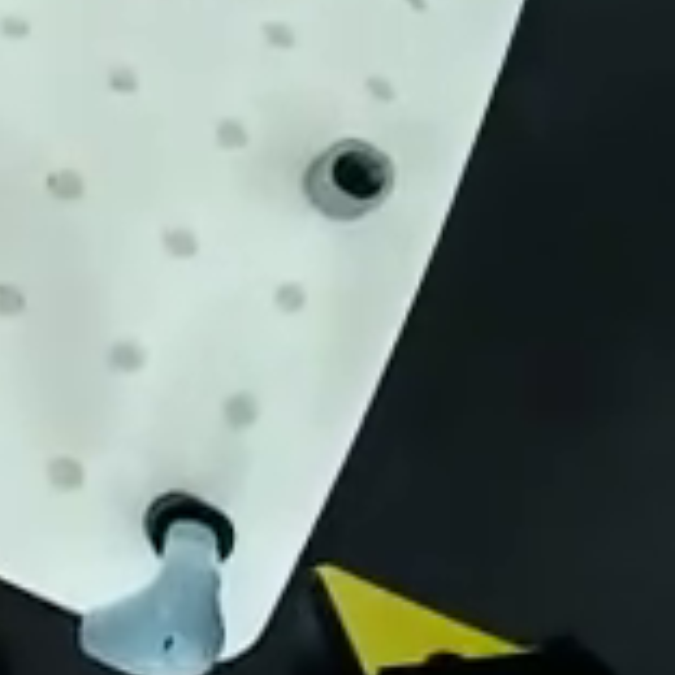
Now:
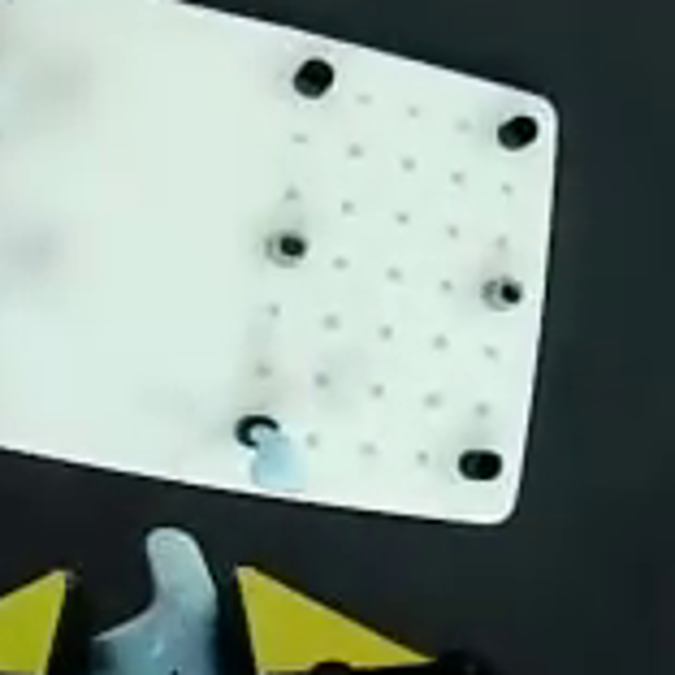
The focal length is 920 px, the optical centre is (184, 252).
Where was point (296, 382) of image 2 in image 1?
out of view
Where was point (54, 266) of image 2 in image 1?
out of view
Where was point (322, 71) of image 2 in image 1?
out of view
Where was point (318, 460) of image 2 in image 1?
out of view
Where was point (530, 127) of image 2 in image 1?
out of view
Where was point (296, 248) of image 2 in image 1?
out of view
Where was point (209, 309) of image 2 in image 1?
out of view
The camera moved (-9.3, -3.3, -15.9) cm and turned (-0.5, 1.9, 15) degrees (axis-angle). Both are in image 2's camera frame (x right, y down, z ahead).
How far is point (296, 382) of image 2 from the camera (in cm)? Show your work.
Same point in image 1: out of view, so can't triangulate
Depth ≈ 29.5 cm
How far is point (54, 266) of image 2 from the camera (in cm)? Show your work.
Same point in image 1: out of view, so can't triangulate
Depth ≈ 28.9 cm
